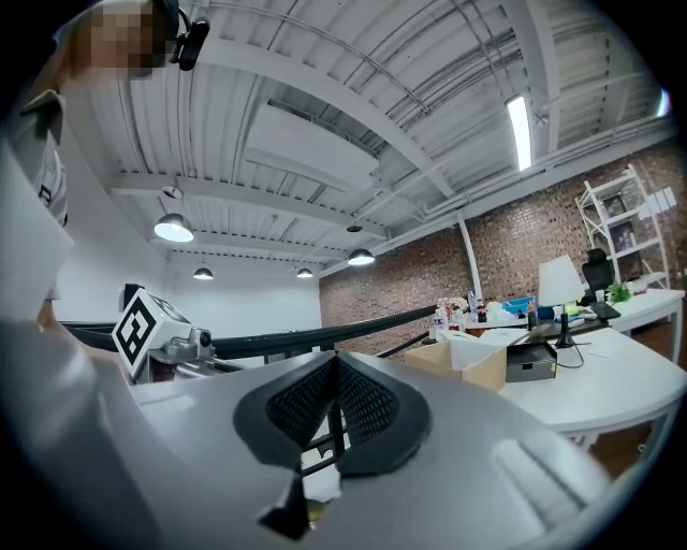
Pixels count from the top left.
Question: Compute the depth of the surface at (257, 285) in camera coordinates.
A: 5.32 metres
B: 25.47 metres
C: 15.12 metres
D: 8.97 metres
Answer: A

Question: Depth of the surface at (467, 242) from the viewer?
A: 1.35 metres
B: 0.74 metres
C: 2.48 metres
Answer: C

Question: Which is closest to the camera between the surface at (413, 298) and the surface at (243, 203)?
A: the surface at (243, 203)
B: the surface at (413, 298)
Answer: A

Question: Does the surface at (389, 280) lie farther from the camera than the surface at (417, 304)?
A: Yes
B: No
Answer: A

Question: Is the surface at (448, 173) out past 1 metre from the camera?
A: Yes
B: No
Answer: A

